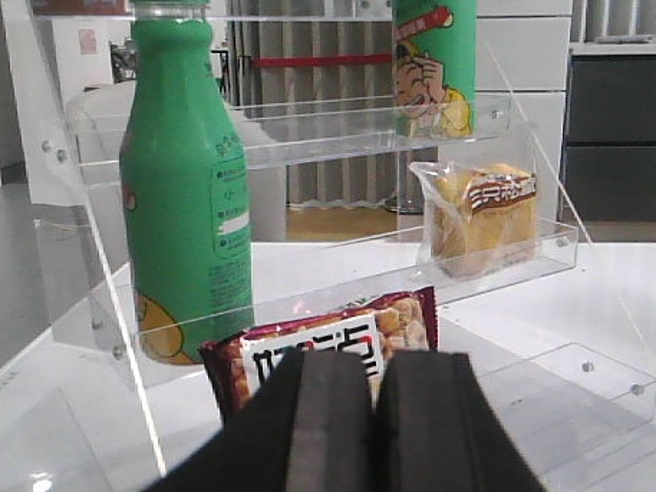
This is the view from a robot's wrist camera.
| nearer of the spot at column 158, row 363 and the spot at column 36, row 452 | The spot at column 158, row 363. |
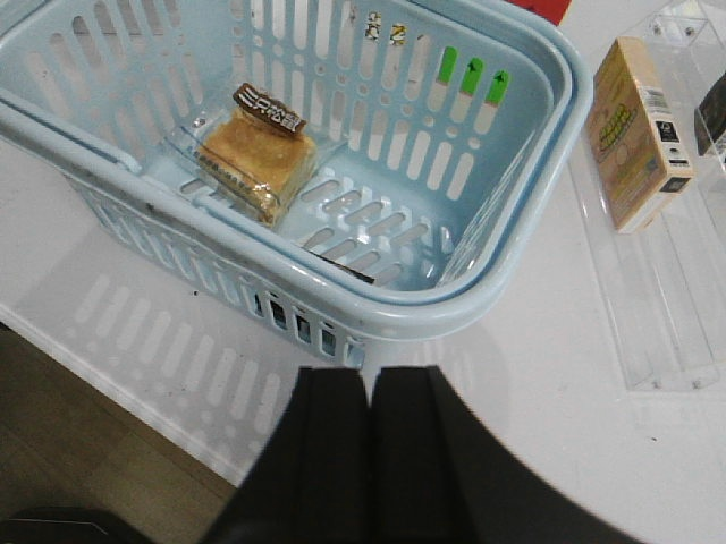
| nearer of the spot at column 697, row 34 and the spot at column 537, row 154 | The spot at column 537, row 154. |
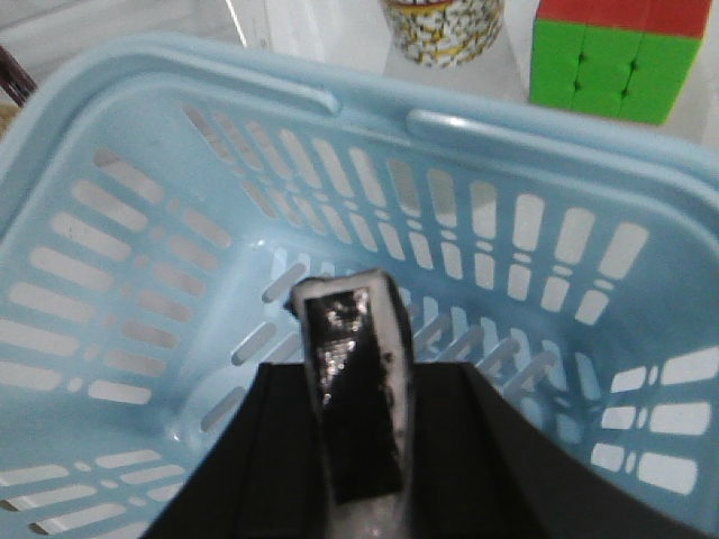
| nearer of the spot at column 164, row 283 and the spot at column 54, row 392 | The spot at column 54, row 392. |
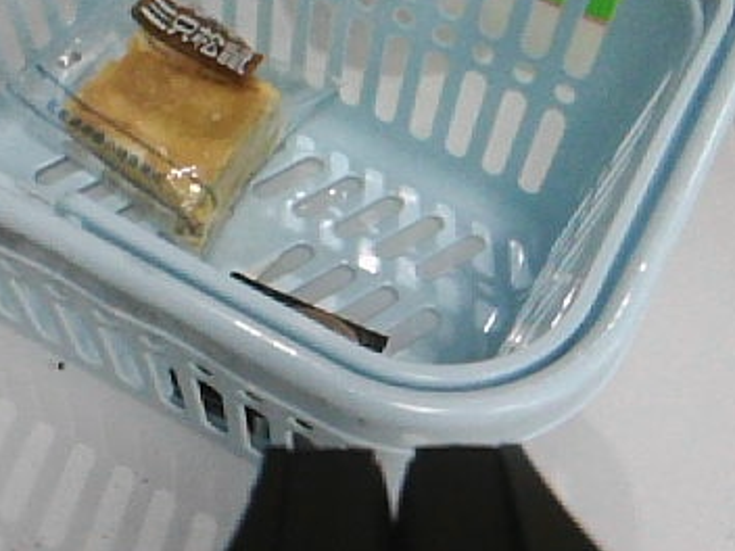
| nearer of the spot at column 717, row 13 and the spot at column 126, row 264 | The spot at column 126, row 264. |
